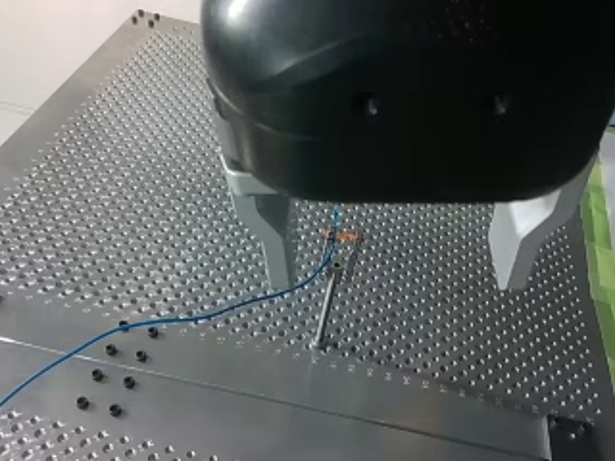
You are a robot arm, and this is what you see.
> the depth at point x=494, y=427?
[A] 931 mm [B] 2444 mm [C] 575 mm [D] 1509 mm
[C] 575 mm
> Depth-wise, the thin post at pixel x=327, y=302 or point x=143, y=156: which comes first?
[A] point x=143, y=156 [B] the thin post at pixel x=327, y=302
[B] the thin post at pixel x=327, y=302
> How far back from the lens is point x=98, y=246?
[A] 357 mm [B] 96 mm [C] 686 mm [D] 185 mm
[C] 686 mm
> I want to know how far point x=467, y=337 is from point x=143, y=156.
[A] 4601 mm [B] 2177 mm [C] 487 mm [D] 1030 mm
[C] 487 mm
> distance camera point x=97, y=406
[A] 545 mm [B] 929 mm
[A] 545 mm
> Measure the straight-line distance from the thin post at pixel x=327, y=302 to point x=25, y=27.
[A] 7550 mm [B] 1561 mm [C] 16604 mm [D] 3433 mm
[B] 1561 mm
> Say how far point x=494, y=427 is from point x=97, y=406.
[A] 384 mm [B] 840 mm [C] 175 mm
[A] 384 mm
